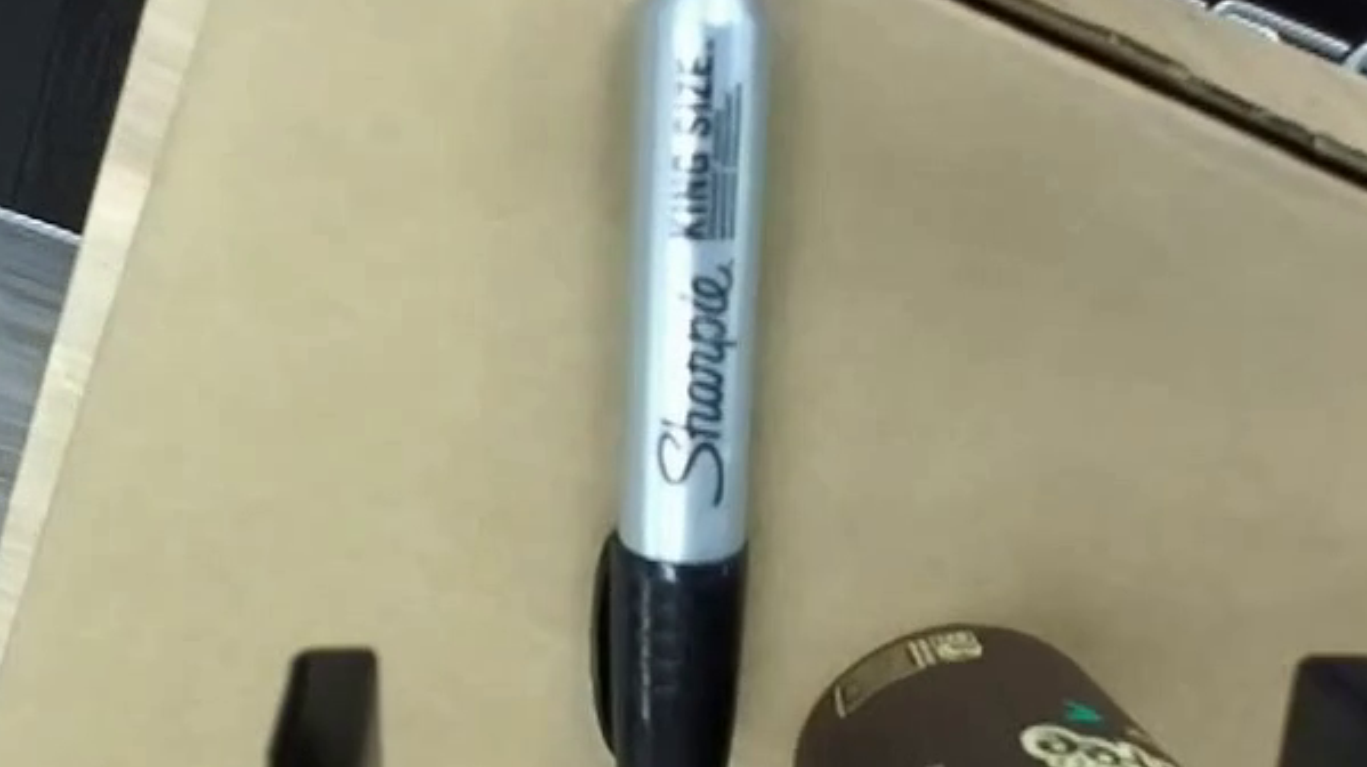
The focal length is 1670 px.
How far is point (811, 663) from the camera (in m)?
0.303
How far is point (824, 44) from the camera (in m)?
0.266
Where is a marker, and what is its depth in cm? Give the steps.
Location: (667, 590)
Opposite edges: (625, 397), (750, 404)
Apparent size = √((750 − 625)² + (404 − 397)²) = 125 px
Actual size ≈ 2.0 cm
Distance = focal length × actual size / apparent size = 1670 × 2.0 / 125 = 26.7 cm
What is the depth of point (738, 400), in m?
0.268
